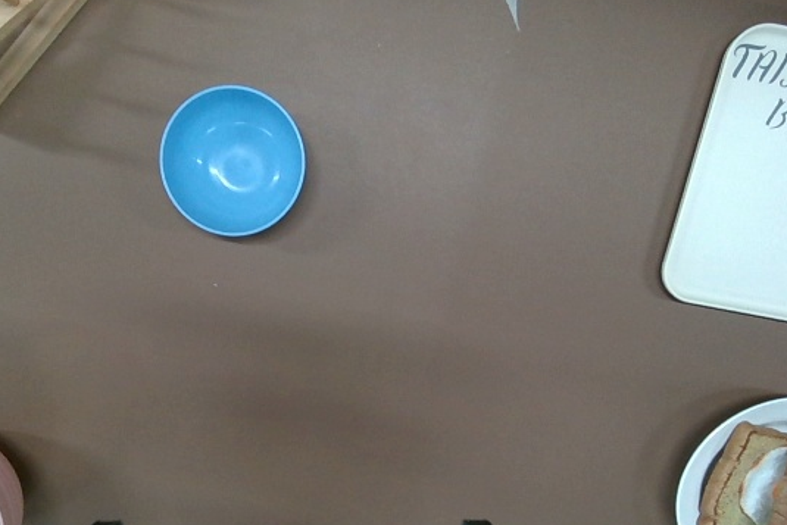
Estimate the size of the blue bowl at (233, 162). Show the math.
Real size ≈ 13.6 cm
Edges: (233, 86), (233, 236)
Apparent size = 236 - 86 = 150 px
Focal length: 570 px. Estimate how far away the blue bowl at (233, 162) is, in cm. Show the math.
Distance from the camera = focal length * real size / apparent size = 570 * 13.6 / 150 = 51.7 cm
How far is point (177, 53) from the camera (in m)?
0.552
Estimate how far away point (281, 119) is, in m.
0.522
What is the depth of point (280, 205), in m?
0.551
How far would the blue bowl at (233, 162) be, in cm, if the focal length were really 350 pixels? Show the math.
Distance from the camera = focal length * real size / apparent size = 350 * 13.6 / 150 = 31.7 cm
